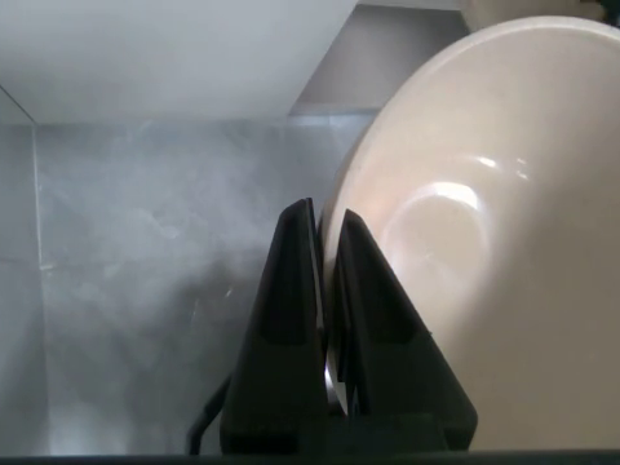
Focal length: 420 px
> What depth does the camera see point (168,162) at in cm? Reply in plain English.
In camera coordinates, point (168,162) has a depth of 77.5 cm.
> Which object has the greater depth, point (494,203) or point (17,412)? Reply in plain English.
Comparing point (17,412) and point (494,203), the more distant object is point (17,412).
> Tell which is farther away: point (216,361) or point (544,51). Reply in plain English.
Measured from the camera, the farther of point (216,361) and point (544,51) is point (216,361).
